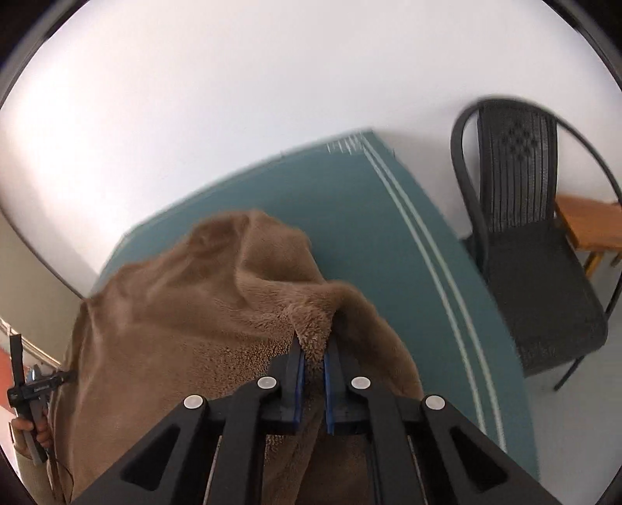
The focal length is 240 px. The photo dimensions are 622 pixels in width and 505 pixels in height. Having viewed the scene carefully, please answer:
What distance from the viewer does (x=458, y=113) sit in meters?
0.386

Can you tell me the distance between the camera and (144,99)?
0.330 metres

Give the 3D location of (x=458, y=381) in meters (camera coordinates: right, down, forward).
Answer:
(0.097, 0.074, 0.127)

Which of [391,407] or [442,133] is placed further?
[442,133]

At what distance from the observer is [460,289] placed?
0.169m

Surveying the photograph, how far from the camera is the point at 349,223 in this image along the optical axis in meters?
0.259

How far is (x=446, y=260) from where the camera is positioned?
0.624ft

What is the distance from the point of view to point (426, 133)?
0.435 meters

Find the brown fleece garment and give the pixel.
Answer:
[186,311]

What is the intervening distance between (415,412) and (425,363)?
9.2cm

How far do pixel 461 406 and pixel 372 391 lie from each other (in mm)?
101

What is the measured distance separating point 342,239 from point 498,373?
19.2 centimetres

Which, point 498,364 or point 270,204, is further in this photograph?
point 270,204

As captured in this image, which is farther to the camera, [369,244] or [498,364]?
[369,244]

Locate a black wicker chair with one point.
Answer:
(537, 272)

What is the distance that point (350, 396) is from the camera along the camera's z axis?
7.2cm

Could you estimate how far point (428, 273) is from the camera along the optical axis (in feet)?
0.618

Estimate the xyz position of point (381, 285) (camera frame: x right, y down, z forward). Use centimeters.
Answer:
(5.6, 1.2, 19.6)
